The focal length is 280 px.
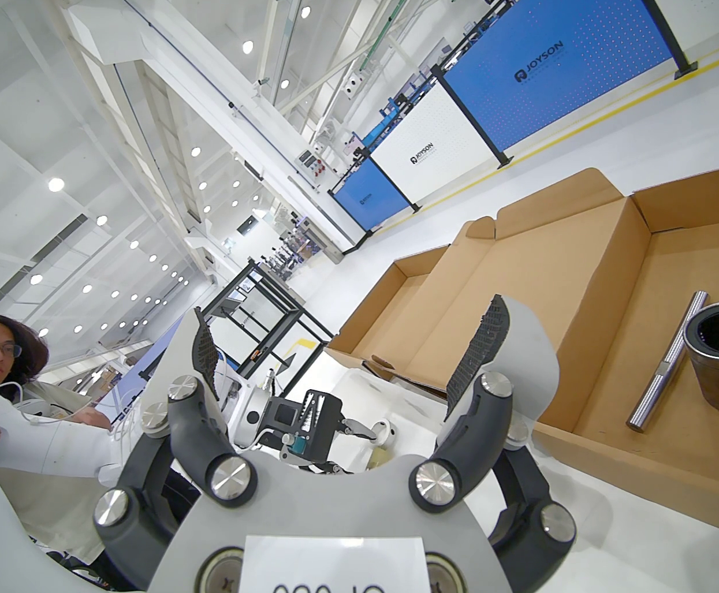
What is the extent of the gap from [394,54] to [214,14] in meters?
2.528

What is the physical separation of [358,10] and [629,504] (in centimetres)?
607.2

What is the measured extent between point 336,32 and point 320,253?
3740mm

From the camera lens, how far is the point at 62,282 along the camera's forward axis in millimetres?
3962

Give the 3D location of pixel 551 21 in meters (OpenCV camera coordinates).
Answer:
(1.399, -1.998, 1.925)

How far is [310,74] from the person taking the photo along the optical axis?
194.09 inches

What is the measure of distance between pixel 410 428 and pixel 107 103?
15.755 feet

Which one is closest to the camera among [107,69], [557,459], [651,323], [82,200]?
[557,459]

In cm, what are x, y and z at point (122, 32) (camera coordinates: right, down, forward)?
(-229.5, -258.1, 241.3)

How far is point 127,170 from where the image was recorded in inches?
156.63

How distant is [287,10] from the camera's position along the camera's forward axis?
12.298 feet

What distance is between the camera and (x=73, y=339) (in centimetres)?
448.4

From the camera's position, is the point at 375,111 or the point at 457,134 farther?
the point at 375,111

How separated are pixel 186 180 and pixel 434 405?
5.860 m

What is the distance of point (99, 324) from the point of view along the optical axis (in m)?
4.767

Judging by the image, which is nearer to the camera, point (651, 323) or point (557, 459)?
point (557, 459)

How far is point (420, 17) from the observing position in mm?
3719

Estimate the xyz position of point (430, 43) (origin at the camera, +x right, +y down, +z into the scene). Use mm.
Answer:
(993, -3539, 3856)

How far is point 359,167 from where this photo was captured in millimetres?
4012

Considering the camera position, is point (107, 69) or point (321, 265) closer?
point (107, 69)

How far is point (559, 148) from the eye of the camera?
2220 mm

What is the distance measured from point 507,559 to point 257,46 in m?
5.874

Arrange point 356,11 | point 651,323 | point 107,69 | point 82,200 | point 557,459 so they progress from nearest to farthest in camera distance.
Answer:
point 557,459 → point 651,323 → point 107,69 → point 82,200 → point 356,11
